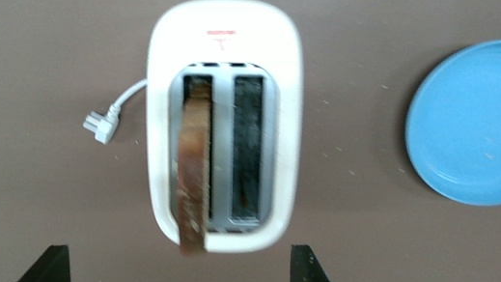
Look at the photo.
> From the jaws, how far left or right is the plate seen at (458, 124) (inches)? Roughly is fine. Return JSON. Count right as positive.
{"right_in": 12}
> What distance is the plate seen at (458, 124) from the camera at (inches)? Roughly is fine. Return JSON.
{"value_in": 18}
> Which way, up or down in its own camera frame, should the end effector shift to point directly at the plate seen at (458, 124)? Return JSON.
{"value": "up"}
